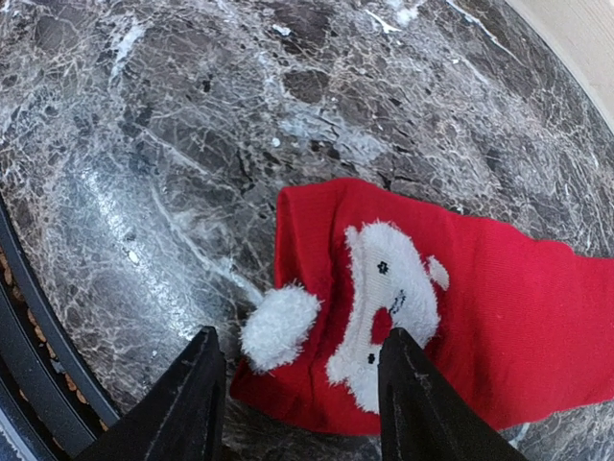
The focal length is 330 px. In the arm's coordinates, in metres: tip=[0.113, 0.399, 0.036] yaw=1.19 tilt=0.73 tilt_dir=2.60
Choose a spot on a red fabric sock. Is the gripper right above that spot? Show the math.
Red fabric sock: at (521, 343)
Going straight down, the gripper lands at: (300, 346)
Offset right in the picture ~ 0.087 m
Offset up in the picture ~ -0.010 m
Picture right, in the arm's axes = (cos(yaw), sin(yaw)) = (cos(1.19), sin(1.19)) = (0.372, 0.928)
Picture up, in the arm's axes = (-sin(yaw), cos(yaw)) = (-0.928, 0.372)
Move = offset right * picture right + offset up * picture up = 0.087 * (0.372, 0.928) + (-0.010) * (-0.928, 0.372) = (0.042, 0.077) m
New position = tip + move = (0.113, 0.399) + (0.042, 0.077) = (0.155, 0.476) m
Length of the move = sqrt(0.042**2 + 0.077**2) = 0.088 m
Lined up (within 0.02 m)? 0.088 >= 0.02, so no
